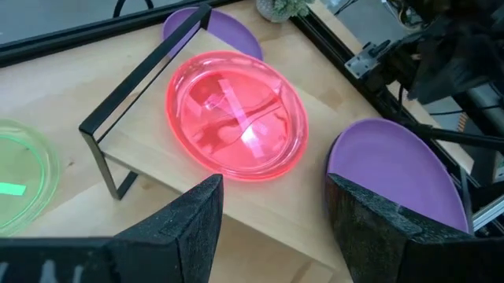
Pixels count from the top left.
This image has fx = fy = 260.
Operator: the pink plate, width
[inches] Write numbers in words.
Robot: six inches
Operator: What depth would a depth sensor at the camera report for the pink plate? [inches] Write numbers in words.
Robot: eleven inches
